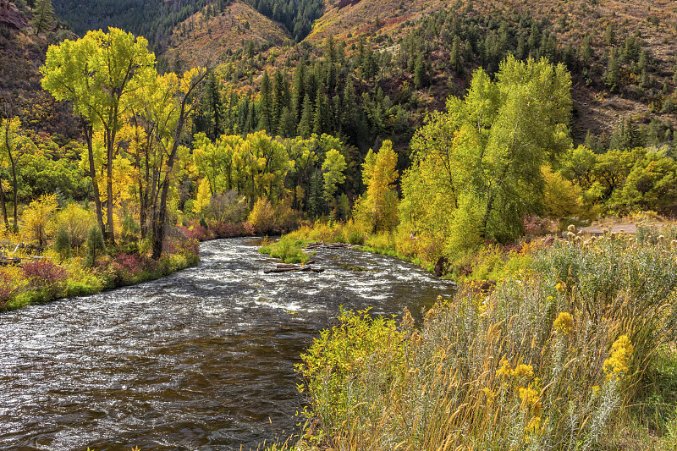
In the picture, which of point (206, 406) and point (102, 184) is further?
point (102, 184)

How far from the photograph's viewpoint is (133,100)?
21.0 meters

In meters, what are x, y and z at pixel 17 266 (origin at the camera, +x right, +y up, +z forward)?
(-13.09, -1.69, 13.77)

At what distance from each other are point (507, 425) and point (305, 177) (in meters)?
68.4

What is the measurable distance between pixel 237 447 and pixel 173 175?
62.7ft

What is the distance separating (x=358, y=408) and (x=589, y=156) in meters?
53.8

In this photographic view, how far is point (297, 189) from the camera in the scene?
63.9 meters

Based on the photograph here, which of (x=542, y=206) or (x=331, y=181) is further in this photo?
(x=331, y=181)

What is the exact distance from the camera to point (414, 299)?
13.8 meters

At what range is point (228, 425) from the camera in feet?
18.2

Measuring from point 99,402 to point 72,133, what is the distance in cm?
8400

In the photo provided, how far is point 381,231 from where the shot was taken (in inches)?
1455

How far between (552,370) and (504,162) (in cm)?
1805

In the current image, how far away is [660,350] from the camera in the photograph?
4.61 m

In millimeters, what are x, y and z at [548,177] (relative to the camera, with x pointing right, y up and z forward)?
(17416, 3995, 27984)

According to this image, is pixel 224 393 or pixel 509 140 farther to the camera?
pixel 509 140

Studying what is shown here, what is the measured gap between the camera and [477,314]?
459cm

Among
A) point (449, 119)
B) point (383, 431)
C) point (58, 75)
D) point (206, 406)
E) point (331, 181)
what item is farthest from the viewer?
point (331, 181)

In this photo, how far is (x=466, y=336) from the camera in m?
3.88

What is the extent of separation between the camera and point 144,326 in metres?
10.7

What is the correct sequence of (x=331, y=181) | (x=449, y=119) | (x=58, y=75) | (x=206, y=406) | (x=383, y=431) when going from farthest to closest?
(x=331, y=181) → (x=449, y=119) → (x=58, y=75) → (x=206, y=406) → (x=383, y=431)

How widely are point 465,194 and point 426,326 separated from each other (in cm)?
1669

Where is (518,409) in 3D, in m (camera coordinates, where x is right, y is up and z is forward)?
(1.42, -1.46, 2.67)
